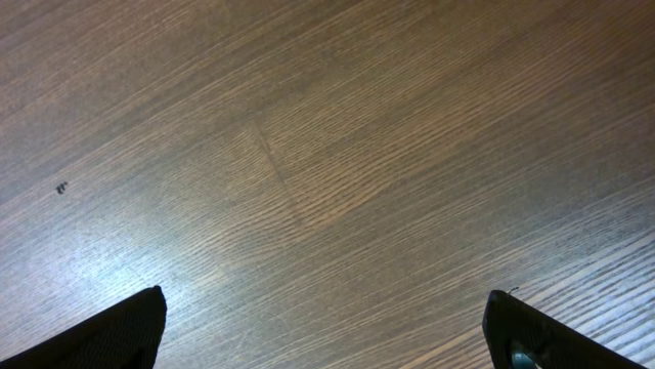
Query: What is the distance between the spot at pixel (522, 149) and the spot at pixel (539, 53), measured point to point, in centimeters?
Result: approx 7.5 cm
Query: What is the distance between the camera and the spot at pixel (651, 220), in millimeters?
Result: Maybe 236 mm.
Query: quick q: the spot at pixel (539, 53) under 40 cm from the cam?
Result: yes
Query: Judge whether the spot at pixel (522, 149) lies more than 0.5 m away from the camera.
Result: no
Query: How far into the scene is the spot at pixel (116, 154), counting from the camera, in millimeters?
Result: Close to 278 mm.
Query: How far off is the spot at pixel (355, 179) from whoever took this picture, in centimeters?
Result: It's roughly 25.8 cm from the lens.
